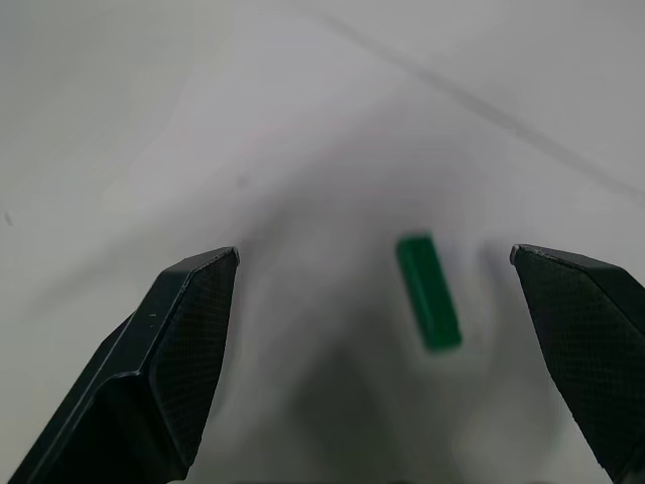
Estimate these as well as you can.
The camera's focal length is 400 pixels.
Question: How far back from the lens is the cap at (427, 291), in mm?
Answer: 114 millimetres

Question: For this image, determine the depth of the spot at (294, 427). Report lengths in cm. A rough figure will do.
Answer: 10 centimetres

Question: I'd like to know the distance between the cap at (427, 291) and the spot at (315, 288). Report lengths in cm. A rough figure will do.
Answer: 3 centimetres

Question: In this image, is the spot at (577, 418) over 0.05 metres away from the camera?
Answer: Yes

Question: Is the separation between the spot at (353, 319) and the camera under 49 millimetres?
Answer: No

